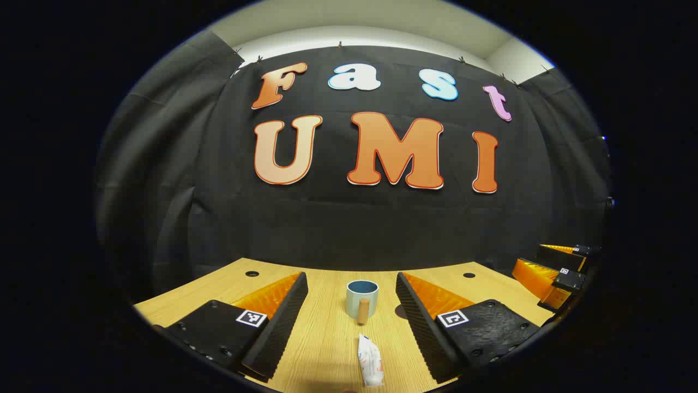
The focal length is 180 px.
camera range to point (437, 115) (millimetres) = 643
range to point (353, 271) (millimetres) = 686
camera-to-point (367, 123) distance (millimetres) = 655
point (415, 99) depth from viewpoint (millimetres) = 646
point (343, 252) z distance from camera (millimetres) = 693
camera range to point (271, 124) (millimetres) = 674
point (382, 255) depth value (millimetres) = 691
